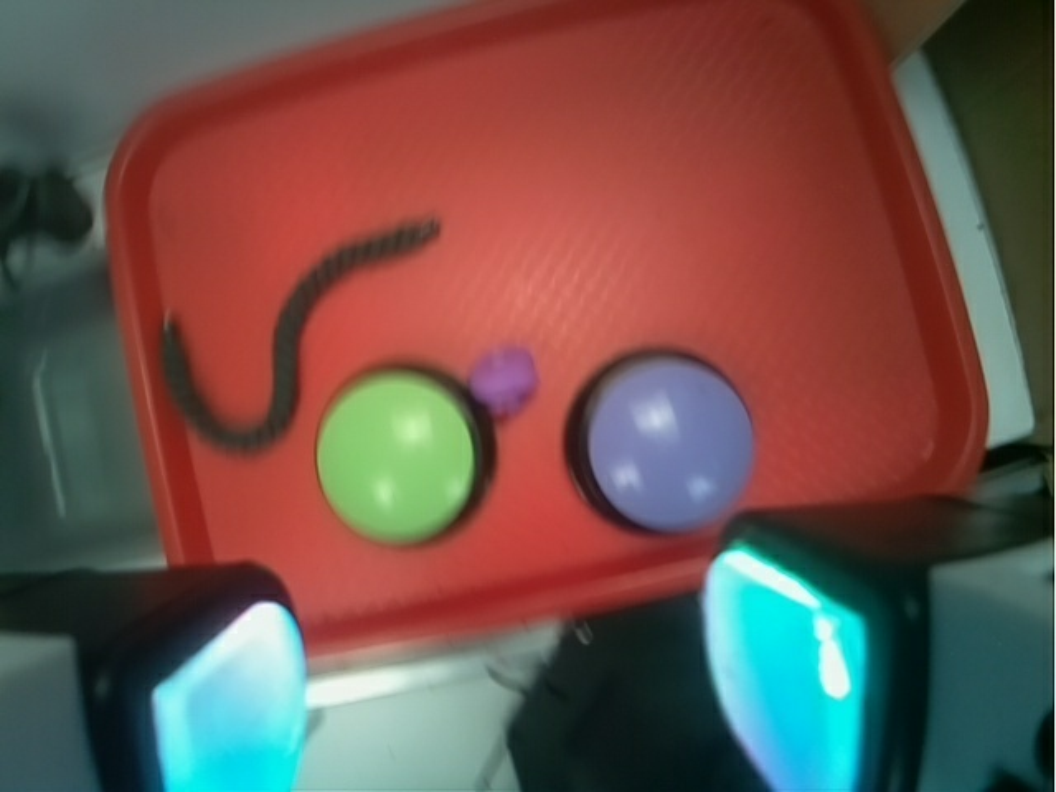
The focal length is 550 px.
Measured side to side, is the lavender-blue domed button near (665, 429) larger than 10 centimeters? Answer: nope
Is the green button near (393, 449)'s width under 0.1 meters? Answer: yep
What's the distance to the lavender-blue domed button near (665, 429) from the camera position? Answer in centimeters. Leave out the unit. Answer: 23.8
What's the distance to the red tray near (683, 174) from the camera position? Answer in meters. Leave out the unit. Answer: 0.270
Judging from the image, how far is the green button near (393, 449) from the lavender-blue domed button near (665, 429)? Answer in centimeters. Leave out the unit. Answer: 11.9
